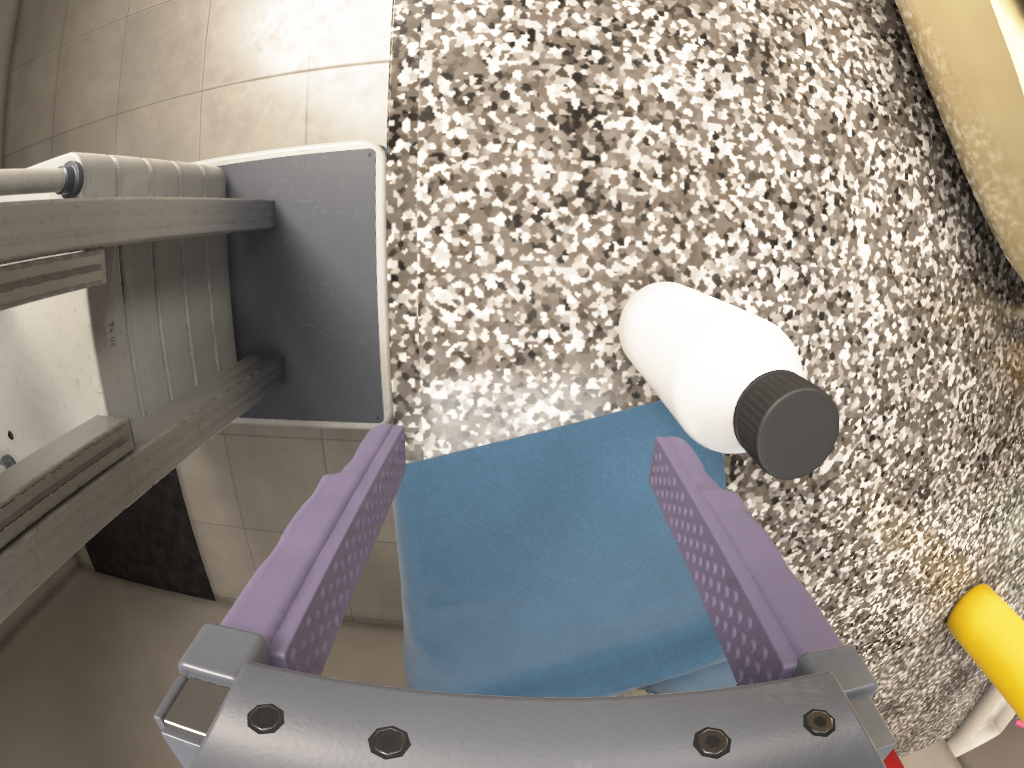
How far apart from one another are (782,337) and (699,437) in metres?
0.05

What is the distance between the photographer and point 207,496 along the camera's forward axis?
4.281 ft

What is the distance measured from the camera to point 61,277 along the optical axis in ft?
1.22

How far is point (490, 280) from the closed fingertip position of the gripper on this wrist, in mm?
142

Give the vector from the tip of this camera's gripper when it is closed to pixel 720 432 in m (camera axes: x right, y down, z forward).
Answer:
(0.066, -0.006, 0.001)

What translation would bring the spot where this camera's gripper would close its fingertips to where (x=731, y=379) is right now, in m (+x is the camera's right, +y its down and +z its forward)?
(0.066, -0.025, -0.007)

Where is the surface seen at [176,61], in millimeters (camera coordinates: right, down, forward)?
(-856, -822, 942)

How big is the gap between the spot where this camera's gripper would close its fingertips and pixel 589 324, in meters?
0.14

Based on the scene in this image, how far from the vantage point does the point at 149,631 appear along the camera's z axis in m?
1.23

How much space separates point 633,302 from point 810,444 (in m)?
0.15

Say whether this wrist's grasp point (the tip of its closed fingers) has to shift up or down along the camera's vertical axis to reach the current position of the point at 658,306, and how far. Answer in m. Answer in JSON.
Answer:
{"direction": "up", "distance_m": 0.059}

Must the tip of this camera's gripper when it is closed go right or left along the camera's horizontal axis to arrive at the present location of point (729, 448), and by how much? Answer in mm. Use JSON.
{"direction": "right", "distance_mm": 73}

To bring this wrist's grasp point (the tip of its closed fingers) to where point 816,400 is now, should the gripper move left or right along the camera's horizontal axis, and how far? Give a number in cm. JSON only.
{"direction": "right", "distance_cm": 8.3}

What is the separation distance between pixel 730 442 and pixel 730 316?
4.5 centimetres

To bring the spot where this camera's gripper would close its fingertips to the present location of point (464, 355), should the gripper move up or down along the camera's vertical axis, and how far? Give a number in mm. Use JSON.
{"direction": "up", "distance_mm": 39}

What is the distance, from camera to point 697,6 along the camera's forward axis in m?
0.23

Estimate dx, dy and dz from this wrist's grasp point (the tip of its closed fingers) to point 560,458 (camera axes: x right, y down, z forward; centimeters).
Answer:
(2.4, 2.2, 14.6)

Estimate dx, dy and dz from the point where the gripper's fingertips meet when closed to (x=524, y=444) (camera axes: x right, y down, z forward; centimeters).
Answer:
(0.2, 1.3, 14.3)

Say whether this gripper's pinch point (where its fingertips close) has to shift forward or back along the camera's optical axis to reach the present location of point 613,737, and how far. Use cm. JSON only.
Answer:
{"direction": "back", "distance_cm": 11.8}

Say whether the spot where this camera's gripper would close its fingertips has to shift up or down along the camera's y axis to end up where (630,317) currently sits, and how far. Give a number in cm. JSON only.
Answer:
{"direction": "up", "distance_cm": 5.8}
